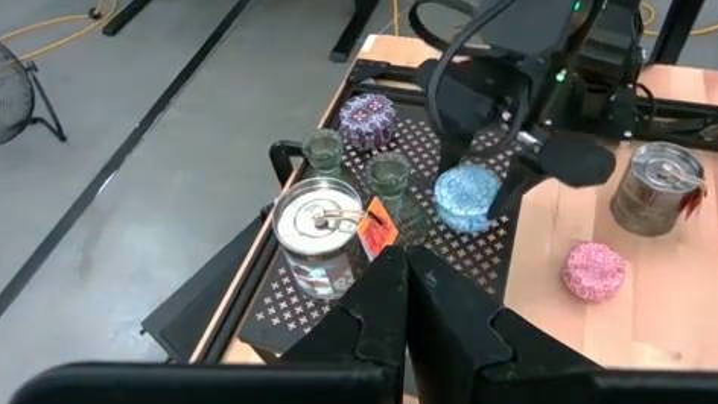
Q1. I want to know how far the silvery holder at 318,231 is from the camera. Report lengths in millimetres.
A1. 394 mm.

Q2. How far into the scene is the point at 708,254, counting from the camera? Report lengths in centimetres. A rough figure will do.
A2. 58 cm.

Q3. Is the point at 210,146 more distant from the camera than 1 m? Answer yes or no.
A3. Yes.

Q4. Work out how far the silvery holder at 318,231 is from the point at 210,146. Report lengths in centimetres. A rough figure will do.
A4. 172 cm.

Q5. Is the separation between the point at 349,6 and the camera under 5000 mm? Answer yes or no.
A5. Yes.

